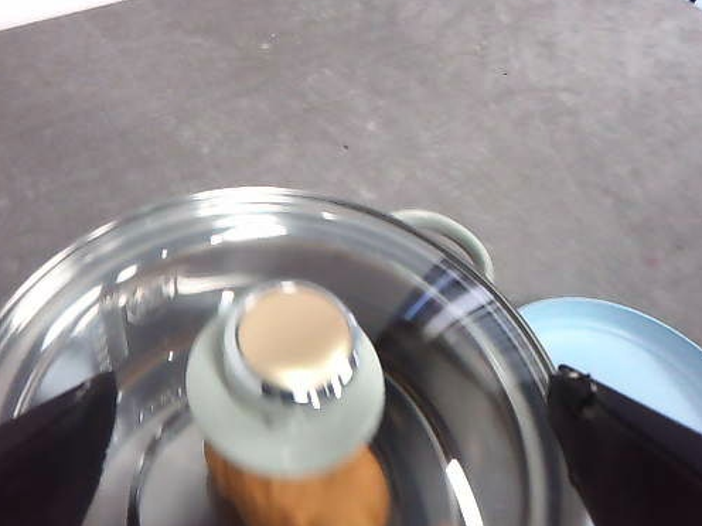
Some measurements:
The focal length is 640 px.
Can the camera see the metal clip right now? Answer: no
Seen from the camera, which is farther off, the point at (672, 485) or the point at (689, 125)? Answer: the point at (689, 125)
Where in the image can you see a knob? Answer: (285, 378)
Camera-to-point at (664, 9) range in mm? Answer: ~843 mm
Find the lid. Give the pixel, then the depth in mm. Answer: (256, 388), 209 mm
